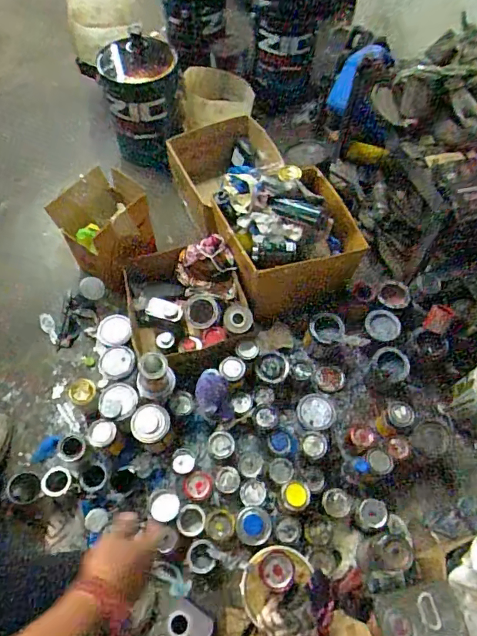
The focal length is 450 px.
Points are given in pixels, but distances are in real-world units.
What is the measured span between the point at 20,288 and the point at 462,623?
5.220ft

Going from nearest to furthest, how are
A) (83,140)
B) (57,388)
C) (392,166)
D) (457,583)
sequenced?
(457,583), (392,166), (57,388), (83,140)

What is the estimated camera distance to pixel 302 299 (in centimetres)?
147.0

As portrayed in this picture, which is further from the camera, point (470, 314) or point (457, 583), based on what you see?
point (470, 314)

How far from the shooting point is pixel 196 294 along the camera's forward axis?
4.989 feet

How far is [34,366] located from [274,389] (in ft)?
2.667

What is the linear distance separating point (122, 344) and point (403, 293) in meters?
0.887

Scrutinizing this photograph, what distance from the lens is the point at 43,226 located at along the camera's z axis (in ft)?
5.148

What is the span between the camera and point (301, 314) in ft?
4.883

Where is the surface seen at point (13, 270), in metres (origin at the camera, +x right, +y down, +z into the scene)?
(-0.808, -0.172, 1.603)

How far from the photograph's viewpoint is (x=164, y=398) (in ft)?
4.261

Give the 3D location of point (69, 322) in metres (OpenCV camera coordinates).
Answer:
(-0.594, 0.015, 1.571)

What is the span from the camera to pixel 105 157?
5.495 feet

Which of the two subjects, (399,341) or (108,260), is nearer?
(399,341)

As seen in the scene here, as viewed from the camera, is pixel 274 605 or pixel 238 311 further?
pixel 238 311

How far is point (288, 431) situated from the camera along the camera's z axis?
4.338ft

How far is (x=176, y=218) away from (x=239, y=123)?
41.7cm

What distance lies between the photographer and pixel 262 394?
135.7 cm

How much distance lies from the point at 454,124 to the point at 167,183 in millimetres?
964

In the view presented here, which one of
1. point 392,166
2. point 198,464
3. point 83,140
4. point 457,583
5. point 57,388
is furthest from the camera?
point 83,140

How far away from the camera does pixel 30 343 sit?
61.15 inches

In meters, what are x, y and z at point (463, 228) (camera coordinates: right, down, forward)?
(0.627, -0.249, 1.248)

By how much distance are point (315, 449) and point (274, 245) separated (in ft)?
2.056
